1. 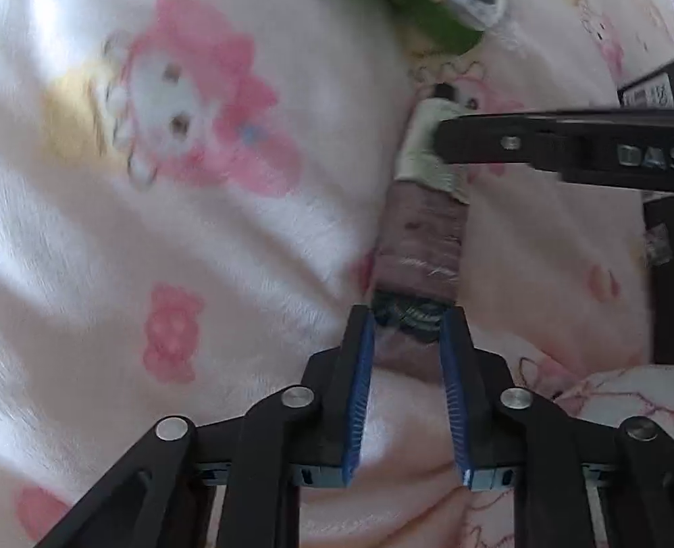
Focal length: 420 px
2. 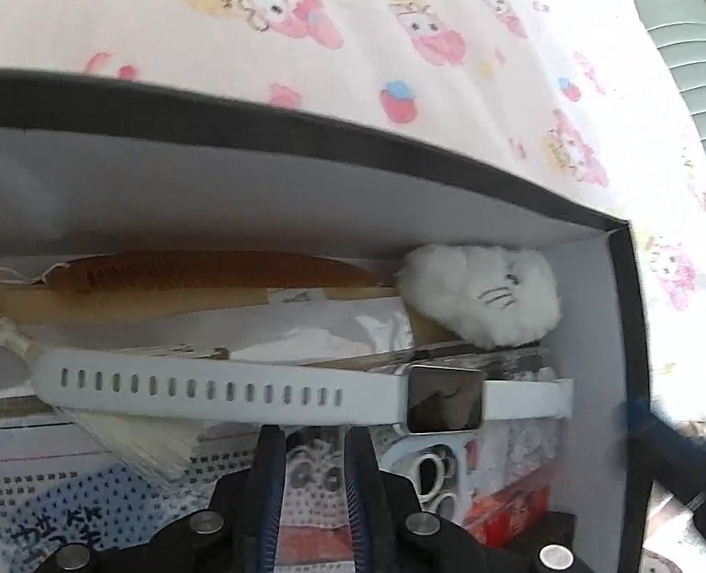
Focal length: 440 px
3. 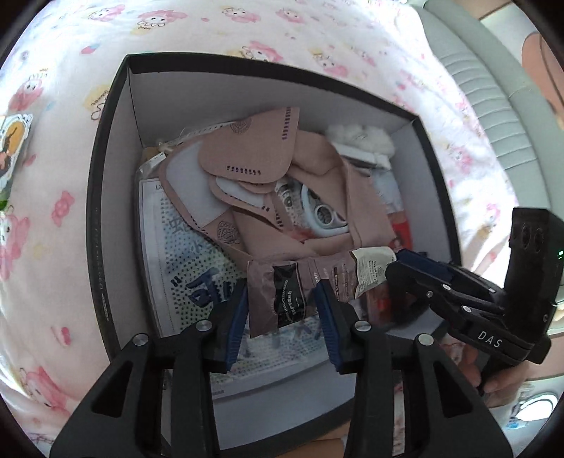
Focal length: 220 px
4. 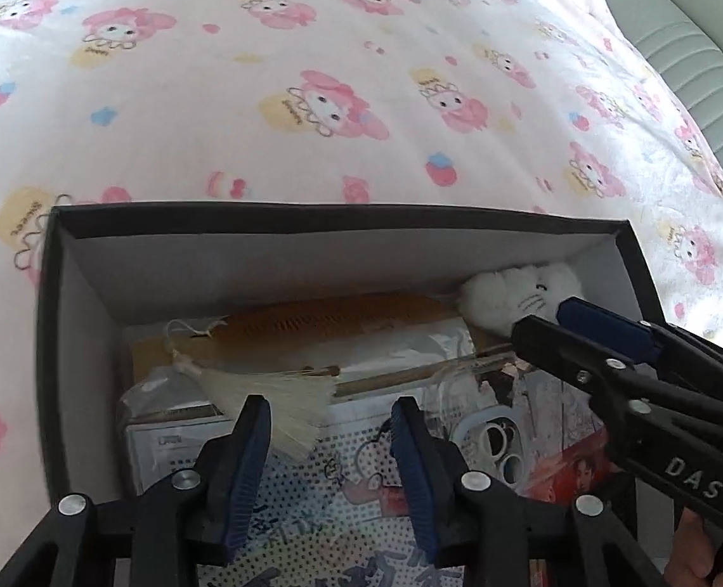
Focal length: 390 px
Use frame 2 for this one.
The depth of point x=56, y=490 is 9 centimeters.
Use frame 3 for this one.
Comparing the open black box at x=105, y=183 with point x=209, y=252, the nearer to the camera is the open black box at x=105, y=183.
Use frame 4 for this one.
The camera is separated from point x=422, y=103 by 34 centimeters.
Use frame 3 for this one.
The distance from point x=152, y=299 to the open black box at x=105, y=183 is 8 centimeters.
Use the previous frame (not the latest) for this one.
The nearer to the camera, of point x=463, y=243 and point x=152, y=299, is point x=152, y=299.
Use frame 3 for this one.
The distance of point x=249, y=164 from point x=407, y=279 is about 14 centimeters.
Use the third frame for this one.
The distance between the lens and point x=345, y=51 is 36 centimeters.
